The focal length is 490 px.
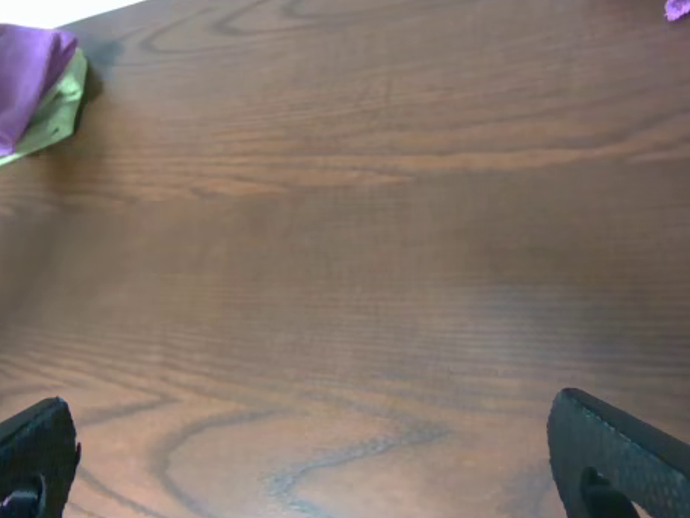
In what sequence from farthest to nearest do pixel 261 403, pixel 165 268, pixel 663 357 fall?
1. pixel 165 268
2. pixel 261 403
3. pixel 663 357

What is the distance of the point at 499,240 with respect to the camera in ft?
1.10

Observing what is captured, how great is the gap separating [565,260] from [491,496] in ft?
0.48

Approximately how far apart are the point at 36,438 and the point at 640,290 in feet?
1.01

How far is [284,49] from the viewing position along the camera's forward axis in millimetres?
500

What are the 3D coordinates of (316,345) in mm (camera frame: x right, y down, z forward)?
(-21, 60, 341)

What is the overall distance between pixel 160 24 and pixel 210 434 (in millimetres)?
523

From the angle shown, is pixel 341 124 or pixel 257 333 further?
pixel 341 124

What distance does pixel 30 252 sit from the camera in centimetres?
48.5

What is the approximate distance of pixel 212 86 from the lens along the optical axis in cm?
51.1

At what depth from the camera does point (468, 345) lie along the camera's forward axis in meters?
0.31

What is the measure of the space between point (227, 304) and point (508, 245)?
20.9cm

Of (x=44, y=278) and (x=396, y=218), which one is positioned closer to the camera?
(x=396, y=218)

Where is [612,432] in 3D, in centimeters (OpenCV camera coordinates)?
(4.1, 2.7, 8.0)

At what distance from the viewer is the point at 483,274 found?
0.33 meters

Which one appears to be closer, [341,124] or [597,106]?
[597,106]

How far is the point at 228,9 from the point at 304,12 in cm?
11.4

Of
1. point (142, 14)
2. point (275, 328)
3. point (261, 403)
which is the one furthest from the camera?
point (142, 14)

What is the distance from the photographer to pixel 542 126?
364mm

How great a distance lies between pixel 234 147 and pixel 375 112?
0.14 meters

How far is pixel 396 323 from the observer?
0.33 metres

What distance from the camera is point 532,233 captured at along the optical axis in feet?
1.08

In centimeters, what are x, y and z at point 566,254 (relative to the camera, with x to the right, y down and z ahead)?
(13.7, -0.3, 31.8)
